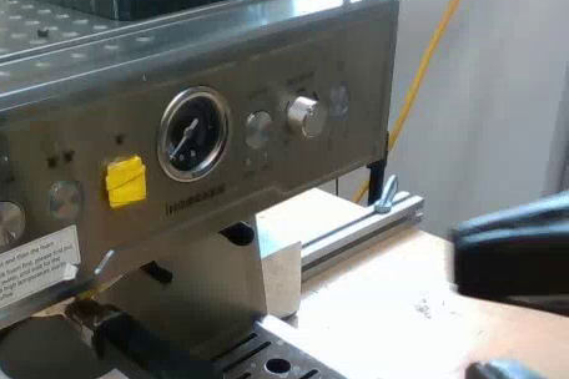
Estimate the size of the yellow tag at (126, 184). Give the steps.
Actual size ~ 2.1 cm
Opposite edges: (126, 157), (126, 205)
Size in the image = 205 - 157 = 48 px
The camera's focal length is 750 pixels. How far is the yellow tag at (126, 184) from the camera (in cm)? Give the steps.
Distance from the camera = focal length * actual size / size in the image = 750 * 2.1 / 48 = 32.8 cm
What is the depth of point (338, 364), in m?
0.56
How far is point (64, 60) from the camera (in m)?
0.32
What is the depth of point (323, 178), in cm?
44.7
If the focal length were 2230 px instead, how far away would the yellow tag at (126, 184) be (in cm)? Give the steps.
Distance from the camera = focal length * actual size / size in the image = 2230 * 2.1 / 48 = 97.6 cm
